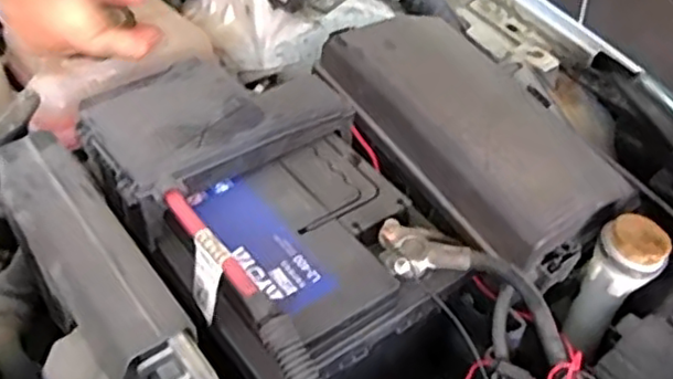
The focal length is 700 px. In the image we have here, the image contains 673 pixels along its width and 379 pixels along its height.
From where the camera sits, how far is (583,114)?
662mm

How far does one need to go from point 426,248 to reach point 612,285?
14.7 cm

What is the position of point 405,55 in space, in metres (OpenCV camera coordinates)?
(0.059, -0.114, 0.596)

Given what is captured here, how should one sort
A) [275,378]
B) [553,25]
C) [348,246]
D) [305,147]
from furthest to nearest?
[553,25] → [305,147] → [348,246] → [275,378]

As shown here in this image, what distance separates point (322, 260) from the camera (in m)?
0.449

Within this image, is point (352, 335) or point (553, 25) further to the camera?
point (553, 25)

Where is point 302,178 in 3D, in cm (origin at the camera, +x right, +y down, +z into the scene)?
(-2.4, -0.8, 50.7)

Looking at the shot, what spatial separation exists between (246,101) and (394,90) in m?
0.123

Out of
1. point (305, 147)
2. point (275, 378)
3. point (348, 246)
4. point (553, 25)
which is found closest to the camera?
point (275, 378)

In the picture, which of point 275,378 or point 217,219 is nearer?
point 275,378

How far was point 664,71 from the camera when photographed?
7.344 feet

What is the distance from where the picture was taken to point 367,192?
1.634 ft

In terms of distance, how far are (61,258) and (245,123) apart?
0.491 feet

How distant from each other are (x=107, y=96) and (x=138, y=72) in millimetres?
45

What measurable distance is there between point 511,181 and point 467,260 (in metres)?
0.084

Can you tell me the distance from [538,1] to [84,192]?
0.470 metres

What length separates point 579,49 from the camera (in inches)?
25.54

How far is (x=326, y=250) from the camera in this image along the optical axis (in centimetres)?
45.6

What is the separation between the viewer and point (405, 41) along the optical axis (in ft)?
1.987

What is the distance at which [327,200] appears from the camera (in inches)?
19.33

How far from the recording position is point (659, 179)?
0.563 m

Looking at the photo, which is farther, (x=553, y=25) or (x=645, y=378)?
(x=553, y=25)

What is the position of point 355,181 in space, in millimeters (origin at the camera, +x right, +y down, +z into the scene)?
(14, -6, 507)
